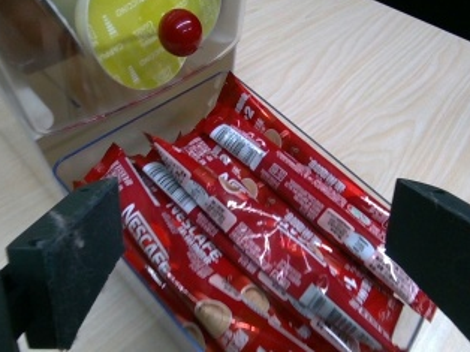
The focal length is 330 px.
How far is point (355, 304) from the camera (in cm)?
13.1
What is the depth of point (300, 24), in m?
0.41
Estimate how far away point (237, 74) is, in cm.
34.1
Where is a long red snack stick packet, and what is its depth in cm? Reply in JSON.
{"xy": [292, 265], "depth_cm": 14.4}
